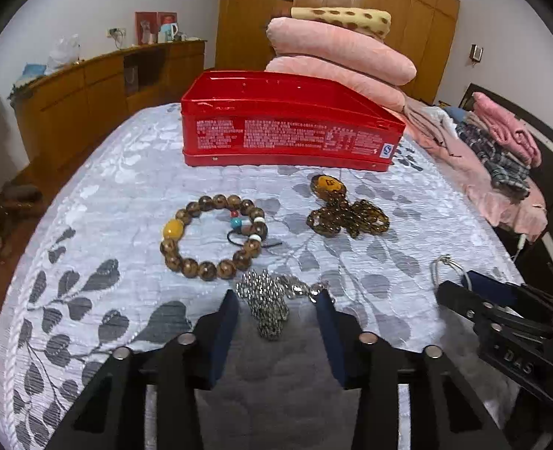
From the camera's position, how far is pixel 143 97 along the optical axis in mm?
1427

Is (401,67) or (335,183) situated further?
(401,67)

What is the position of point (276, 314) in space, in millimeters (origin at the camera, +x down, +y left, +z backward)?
(49, 0, -119)

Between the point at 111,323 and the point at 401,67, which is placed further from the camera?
the point at 401,67

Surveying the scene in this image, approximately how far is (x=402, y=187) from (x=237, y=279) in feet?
0.73

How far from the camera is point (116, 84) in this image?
3.630 feet

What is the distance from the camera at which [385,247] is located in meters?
0.17

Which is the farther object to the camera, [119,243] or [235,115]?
[235,115]

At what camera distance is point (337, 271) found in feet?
0.49

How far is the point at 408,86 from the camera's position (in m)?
2.46

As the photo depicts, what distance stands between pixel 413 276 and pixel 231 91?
39.1 centimetres

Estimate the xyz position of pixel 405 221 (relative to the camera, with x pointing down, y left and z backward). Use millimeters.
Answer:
(-5, -126, -198)

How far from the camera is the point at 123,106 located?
1.28 metres

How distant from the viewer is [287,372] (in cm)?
9.8

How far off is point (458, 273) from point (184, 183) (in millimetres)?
268

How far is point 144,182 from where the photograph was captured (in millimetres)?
188

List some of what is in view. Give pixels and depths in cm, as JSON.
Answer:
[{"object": "red tin box", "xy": [288, 132], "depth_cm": 20.6}, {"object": "grey leaf-patterned bedspread", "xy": [102, 214], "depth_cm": 15.4}]

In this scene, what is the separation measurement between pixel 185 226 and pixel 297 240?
81mm
